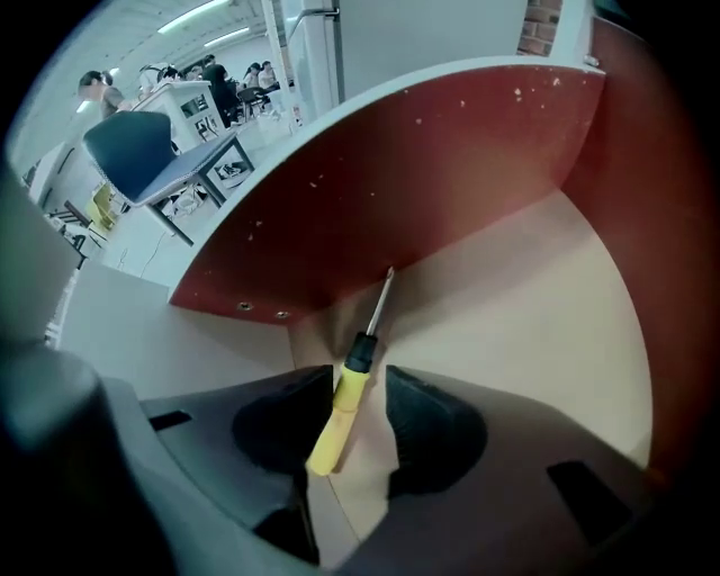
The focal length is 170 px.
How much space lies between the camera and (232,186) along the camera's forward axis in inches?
37.05
